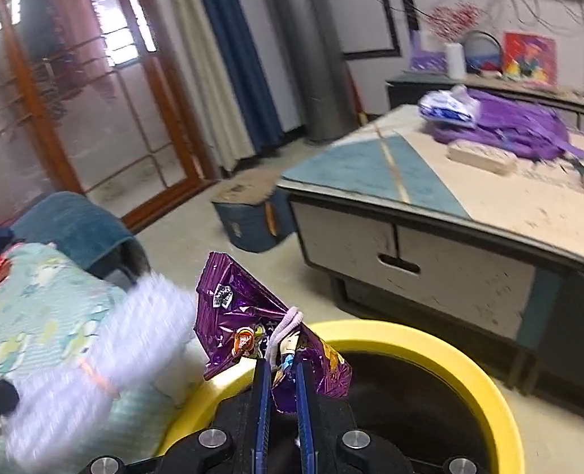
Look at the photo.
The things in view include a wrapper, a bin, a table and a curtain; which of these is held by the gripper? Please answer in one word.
Wrapper.

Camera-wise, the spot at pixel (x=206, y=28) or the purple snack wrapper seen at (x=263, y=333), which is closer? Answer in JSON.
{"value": "purple snack wrapper seen at (x=263, y=333)"}

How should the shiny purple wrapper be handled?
Grip gently to avoid tearing.

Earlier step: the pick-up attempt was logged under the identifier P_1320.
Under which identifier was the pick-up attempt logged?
The pick-up attempt was logged under the identifier P_1320.

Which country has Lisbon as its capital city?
Lisbon is the capital city of Portugal.

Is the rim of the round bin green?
No, the rim of the round bin is yellow.

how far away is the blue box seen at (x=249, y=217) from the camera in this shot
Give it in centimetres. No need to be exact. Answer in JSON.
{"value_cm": 130}

